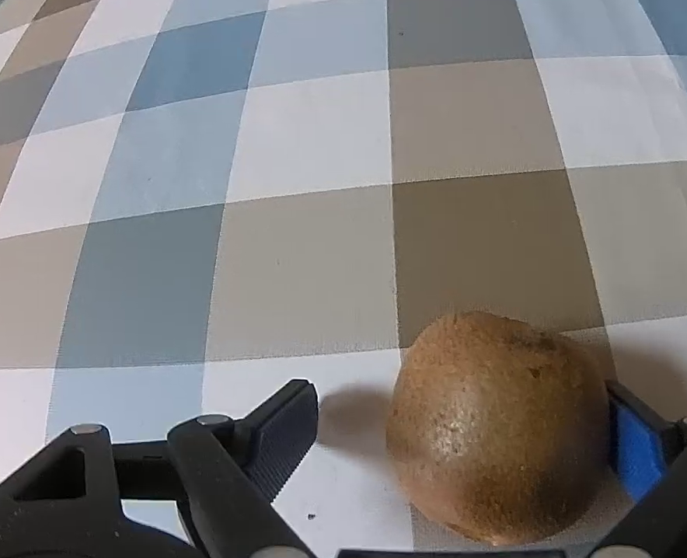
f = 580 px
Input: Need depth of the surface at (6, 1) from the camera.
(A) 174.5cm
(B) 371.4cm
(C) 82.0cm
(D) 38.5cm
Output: D
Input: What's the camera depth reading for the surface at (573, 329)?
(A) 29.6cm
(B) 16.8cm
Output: B
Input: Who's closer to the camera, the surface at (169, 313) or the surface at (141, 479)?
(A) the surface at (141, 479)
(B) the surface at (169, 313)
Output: A
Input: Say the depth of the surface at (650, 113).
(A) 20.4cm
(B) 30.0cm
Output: A
